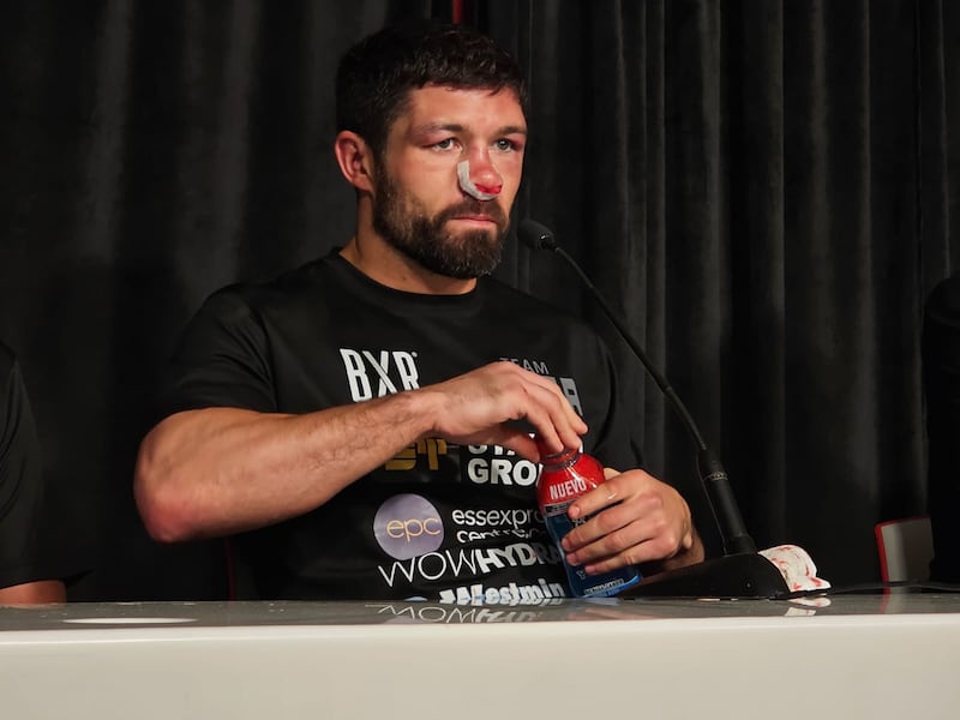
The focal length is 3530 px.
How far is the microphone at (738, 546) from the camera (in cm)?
271.1
